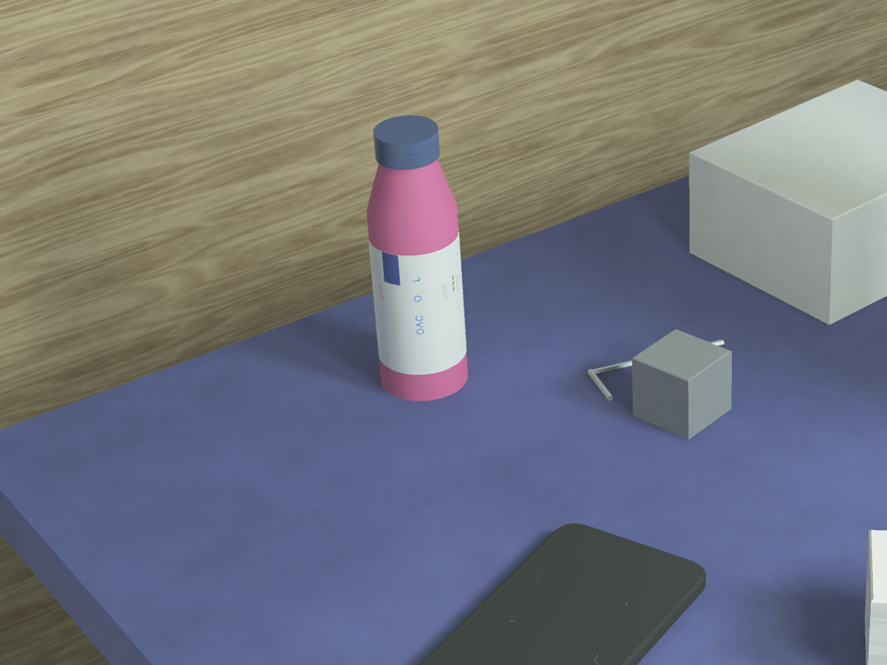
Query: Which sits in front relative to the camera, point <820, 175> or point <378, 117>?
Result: point <820, 175>
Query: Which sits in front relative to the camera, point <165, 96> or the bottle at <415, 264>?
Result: the bottle at <415, 264>
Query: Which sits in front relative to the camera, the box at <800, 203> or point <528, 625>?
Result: point <528, 625>
